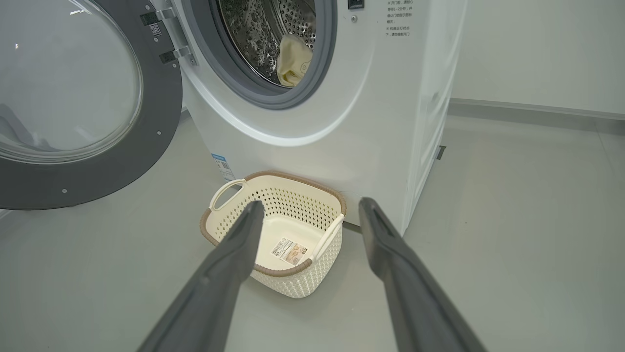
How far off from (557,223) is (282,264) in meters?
0.636

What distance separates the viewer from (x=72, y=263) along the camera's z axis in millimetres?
665

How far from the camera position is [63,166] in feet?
1.392

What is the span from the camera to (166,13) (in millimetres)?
471

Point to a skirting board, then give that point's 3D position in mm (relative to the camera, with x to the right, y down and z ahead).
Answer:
(536, 110), at (761, -217, 781)

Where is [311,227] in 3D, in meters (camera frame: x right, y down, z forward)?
(0.001, 0.134, 0.613)

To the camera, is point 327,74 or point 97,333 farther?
point 97,333

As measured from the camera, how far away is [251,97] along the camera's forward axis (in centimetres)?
52.1

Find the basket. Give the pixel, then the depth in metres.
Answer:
[293,203], 0.624 metres

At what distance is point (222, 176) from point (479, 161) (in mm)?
850

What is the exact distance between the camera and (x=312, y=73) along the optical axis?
0.401 m

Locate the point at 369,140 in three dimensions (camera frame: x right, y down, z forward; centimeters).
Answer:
(9.8, -5.7, 40.3)

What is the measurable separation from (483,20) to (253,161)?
79.9 cm

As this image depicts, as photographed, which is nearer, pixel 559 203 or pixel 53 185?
pixel 53 185

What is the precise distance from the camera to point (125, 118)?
471 millimetres

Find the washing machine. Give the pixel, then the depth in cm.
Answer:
(342,121), 41.0 cm

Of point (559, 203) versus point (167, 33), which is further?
point (559, 203)

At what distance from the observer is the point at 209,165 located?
0.957 metres

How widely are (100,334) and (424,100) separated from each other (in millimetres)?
767

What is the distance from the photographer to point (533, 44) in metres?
0.679
